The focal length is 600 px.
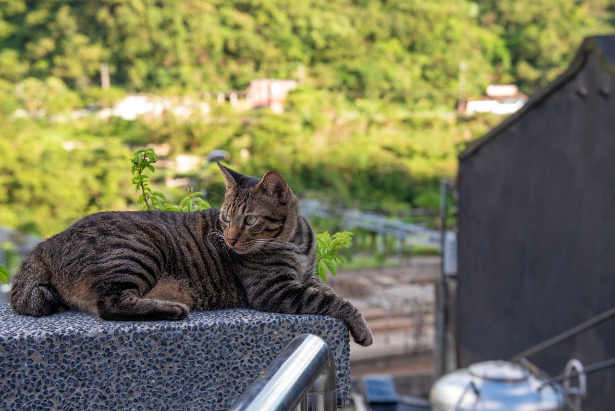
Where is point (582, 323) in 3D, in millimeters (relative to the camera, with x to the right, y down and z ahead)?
(2512, 1079, 5504)

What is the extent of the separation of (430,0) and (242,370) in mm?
35999

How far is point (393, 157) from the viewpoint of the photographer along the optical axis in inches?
1070

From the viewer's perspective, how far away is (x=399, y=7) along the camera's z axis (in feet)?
110

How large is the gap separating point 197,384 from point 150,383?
0.09 metres

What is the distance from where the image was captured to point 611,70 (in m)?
5.01

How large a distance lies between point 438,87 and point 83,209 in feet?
69.4

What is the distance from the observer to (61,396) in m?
1.09

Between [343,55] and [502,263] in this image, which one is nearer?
[502,263]

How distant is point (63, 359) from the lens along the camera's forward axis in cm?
109

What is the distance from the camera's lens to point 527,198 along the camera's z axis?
6.37m

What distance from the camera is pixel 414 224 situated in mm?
23250

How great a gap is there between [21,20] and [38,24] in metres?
0.78

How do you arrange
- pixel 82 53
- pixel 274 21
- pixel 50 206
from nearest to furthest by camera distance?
1. pixel 50 206
2. pixel 82 53
3. pixel 274 21

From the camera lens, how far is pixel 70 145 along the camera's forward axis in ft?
65.2

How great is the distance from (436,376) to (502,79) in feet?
89.5

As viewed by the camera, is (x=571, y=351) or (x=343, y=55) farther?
(x=343, y=55)

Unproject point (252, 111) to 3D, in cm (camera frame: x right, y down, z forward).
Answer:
(-234, -400, 2577)

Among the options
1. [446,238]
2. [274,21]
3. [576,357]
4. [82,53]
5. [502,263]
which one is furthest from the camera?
[274,21]

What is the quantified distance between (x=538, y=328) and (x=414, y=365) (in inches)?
215

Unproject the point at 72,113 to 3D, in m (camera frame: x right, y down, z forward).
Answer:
(-8.72, -3.41, 22.31)

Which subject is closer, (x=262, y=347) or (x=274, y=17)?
(x=262, y=347)

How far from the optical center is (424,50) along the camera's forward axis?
33438mm
